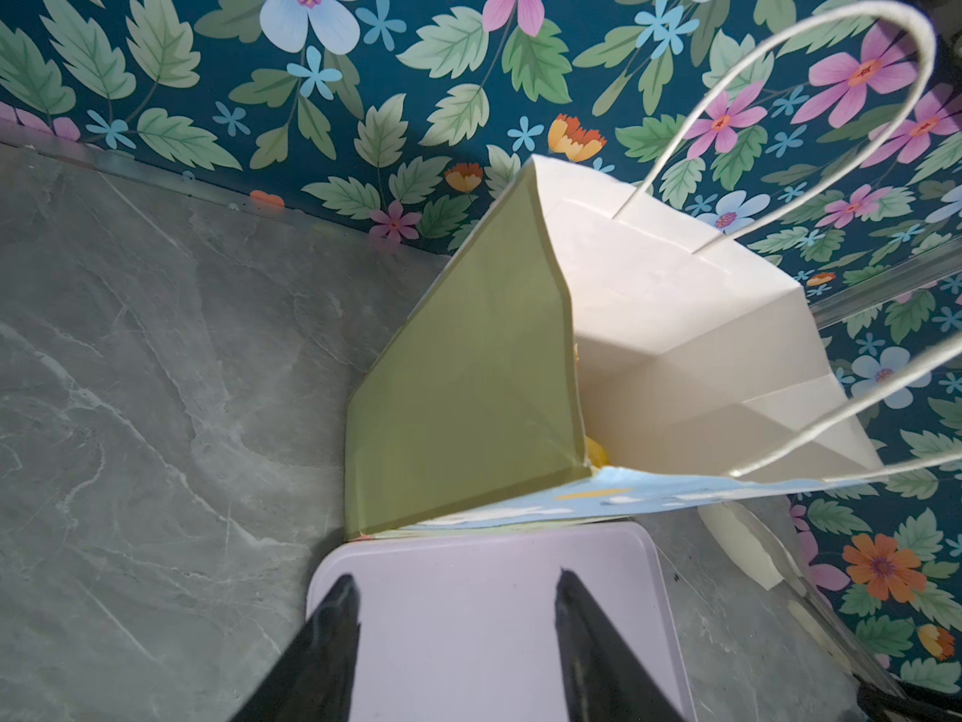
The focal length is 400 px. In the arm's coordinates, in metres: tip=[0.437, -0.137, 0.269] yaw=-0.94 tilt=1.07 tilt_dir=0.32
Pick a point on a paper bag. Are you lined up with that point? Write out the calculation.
Paper bag: pixel (469, 375)
Where the gripper would land if it went straight down: (281, 614)
Offset right in the image ≈ 0.026 m
Offset up in the image ≈ 0.080 m
Image right, in the arm's axes = (cos(yaw), sin(yaw)) = (cos(-0.94), sin(-0.94)) = (0.590, -0.808)
Image up, in the arm's axes = (-sin(yaw), cos(yaw)) = (0.808, 0.590)
Move = offset right · image right + offset up · image up = 0.026 · (0.590, -0.808) + 0.080 · (0.808, 0.590) = (0.080, 0.026) m
Target = tip + move = (0.437, -0.137) + (0.080, 0.026) = (0.517, -0.111) m
Distance to move = √(0.080² + 0.026²) = 0.084 m
Lined up (within 0.02 m)? 0.084 ≥ 0.02, so no
